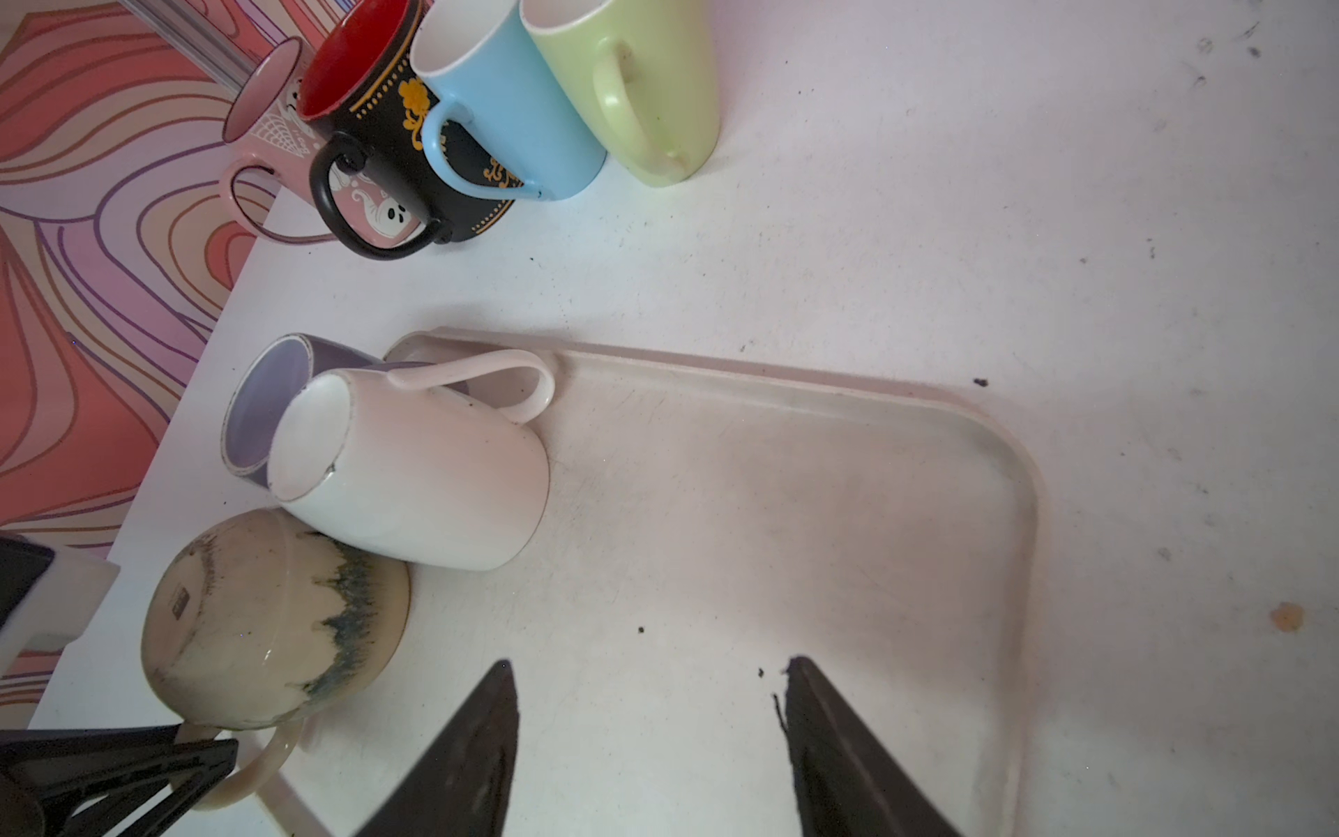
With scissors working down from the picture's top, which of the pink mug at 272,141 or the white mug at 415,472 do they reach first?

the pink mug

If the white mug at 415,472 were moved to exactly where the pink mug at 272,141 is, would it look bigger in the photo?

no

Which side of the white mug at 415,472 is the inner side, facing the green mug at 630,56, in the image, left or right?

right

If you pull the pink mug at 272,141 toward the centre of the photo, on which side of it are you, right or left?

right

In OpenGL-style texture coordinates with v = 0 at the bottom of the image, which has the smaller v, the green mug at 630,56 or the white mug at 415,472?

the white mug

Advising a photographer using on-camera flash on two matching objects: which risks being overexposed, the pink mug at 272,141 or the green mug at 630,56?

the green mug

